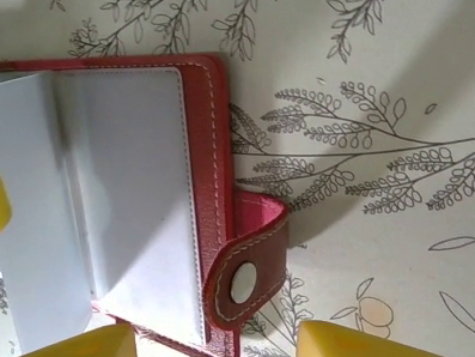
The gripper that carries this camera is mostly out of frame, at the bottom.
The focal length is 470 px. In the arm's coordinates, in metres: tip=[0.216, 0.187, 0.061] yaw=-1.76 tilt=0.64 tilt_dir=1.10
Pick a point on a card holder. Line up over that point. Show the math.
Card holder: pixel (175, 252)
Spot straight below the gripper: (319, 251)
Error right in the image: about -0.046 m
Error up in the image: about -0.010 m
Image right, in the arm's axes = (cos(yaw), sin(yaw)) = (cos(-1.76), sin(-1.76)) = (-0.188, -0.982)
Image up, in the arm's axes = (-sin(yaw), cos(yaw)) = (0.982, -0.188)
Move = error right * image right + error up * image up = -0.046 * (-0.188, -0.982) + (-0.010) * (0.982, -0.188) = (-0.001, 0.047) m
New position = tip + move = (0.216, 0.187) + (-0.001, 0.047) = (0.215, 0.234) m
Distance to move = sqrt((-0.001)^2 + 0.047^2) = 0.047 m
Lined up before the move (within 0.02 m)? 0.047 >= 0.02, so no
